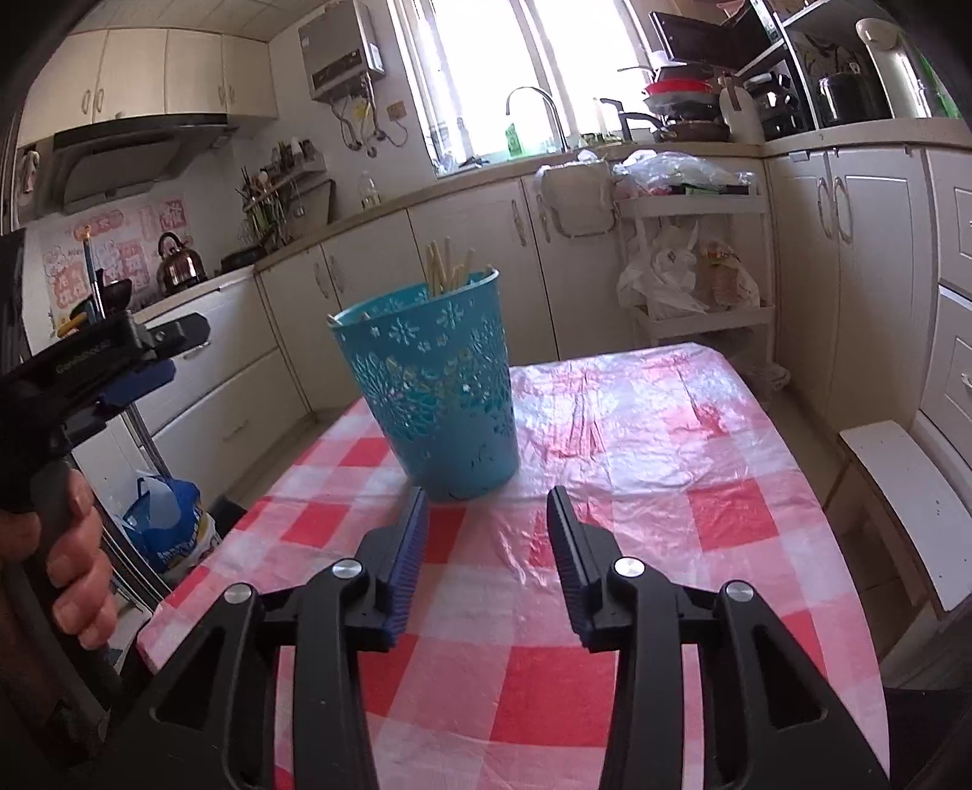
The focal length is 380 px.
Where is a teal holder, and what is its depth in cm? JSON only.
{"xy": [437, 396], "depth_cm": 24.5}
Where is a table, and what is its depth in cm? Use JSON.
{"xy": [607, 668], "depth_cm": 14.3}
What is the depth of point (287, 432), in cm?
143.2
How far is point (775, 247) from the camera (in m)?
0.76
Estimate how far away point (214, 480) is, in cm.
105.1
